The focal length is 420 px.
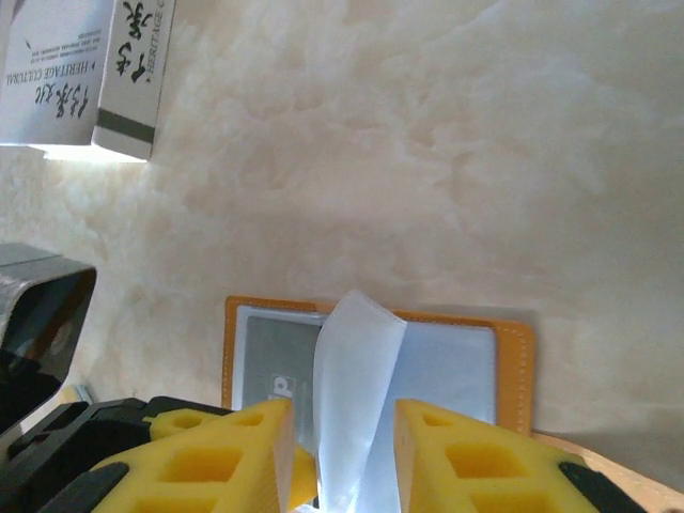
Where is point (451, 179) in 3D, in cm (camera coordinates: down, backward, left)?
(-3.5, -18.0, -4.7)

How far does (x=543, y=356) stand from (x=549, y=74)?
10.8cm

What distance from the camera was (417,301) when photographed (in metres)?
0.185

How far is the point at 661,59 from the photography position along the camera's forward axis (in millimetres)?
143

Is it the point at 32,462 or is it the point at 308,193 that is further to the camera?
the point at 308,193

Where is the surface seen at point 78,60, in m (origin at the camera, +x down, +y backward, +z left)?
(-0.140, -0.290, 0.184)

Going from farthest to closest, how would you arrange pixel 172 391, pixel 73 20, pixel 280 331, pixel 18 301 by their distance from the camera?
1. pixel 73 20
2. pixel 172 391
3. pixel 280 331
4. pixel 18 301

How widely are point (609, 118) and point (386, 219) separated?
94 millimetres

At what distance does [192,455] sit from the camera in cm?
7.0

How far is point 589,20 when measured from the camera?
0.155m

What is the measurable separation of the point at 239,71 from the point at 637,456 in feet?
0.889

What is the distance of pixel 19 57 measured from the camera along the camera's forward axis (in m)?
0.341

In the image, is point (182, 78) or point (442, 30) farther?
point (182, 78)

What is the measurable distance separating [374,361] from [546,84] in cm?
13.1

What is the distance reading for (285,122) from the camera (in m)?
0.234

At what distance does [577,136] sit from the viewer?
0.508 feet

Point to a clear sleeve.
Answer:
(358,364)

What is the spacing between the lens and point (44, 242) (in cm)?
38.4
